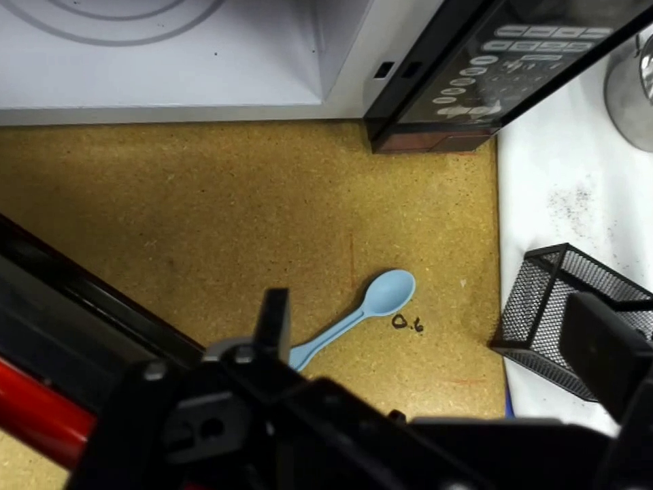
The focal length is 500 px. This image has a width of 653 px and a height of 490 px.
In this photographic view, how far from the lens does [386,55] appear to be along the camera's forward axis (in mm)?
324

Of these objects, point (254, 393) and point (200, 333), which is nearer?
point (254, 393)

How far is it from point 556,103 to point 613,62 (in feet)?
0.285

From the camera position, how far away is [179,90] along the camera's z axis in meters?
0.359

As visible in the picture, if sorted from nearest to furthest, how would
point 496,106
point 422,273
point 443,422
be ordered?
1. point 443,422
2. point 496,106
3. point 422,273

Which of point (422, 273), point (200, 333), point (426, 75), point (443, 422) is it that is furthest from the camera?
point (422, 273)

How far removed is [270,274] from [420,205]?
147mm

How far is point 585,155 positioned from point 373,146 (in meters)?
0.226

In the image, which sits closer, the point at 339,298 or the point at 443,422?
the point at 443,422

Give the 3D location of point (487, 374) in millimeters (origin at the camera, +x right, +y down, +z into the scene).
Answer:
(141, 114, 434)

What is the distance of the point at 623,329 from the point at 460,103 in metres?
0.239

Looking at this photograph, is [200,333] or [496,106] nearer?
[496,106]

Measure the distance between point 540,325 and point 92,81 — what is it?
1.258ft

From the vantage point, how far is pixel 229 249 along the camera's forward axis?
40.5cm

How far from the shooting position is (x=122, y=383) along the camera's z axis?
0.104 meters

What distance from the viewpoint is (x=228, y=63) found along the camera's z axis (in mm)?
369

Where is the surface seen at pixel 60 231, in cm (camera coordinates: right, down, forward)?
(-20.1, -1.0, 38.1)

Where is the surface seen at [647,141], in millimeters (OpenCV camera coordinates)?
(316, -101, 485)

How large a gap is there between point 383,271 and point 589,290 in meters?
0.185

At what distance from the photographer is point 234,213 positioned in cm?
41.0

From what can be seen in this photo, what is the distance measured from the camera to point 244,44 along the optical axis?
37.3cm

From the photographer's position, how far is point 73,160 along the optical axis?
39.0 cm

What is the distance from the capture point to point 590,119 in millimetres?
493
